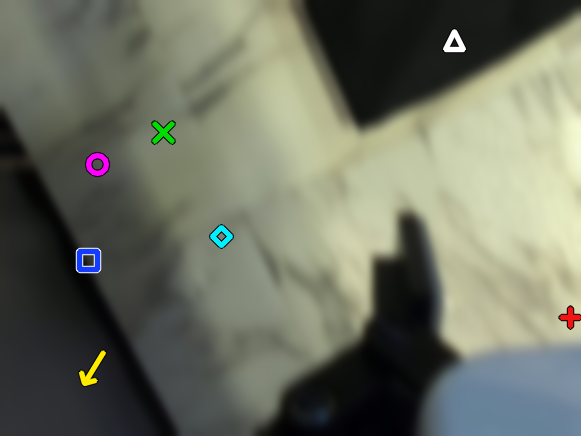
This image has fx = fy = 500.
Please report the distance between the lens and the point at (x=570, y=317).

424mm

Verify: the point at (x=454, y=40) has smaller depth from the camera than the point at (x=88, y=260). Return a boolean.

True

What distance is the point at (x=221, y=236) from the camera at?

475mm

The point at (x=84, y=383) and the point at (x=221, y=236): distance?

177mm

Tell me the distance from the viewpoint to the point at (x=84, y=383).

475mm

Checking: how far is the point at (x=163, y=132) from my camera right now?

474mm

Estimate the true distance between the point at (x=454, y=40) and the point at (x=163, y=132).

260mm

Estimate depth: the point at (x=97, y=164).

489mm

